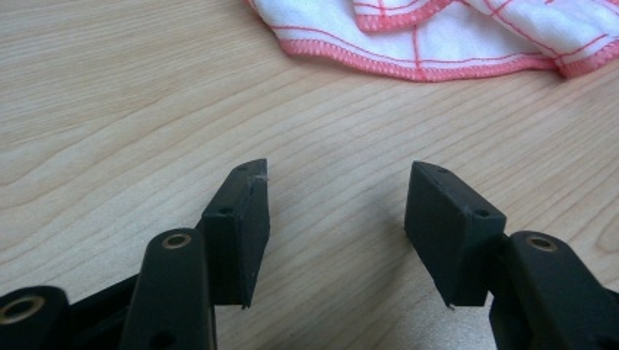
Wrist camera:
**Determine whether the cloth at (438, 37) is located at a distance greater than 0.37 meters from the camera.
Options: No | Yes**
No

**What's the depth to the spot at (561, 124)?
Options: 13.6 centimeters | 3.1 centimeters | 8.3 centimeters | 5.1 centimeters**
13.6 centimeters

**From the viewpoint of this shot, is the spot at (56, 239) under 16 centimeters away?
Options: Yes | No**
Yes

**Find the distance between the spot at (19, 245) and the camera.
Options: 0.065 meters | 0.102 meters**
0.102 meters

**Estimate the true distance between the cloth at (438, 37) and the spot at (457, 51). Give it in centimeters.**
1.1 centimeters

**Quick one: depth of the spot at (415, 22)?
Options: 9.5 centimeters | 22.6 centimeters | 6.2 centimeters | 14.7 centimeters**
14.7 centimeters

